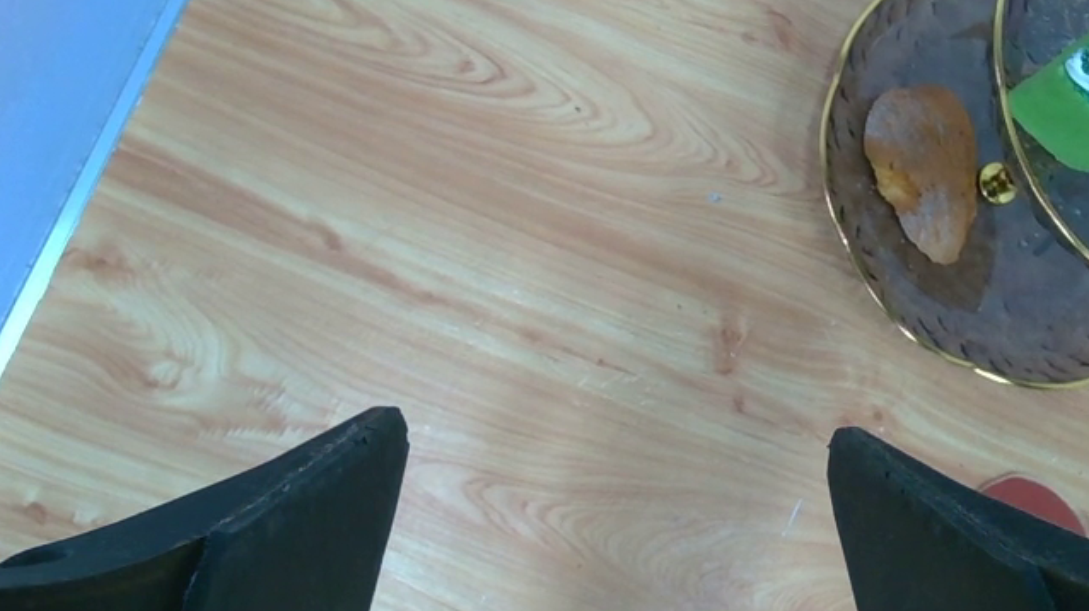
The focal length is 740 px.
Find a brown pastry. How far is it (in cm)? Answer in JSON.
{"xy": [920, 147], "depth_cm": 39.4}
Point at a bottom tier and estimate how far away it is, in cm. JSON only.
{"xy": [1014, 309], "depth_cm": 41.6}
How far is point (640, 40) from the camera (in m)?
0.401
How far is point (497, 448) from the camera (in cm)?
37.3
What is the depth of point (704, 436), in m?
0.387
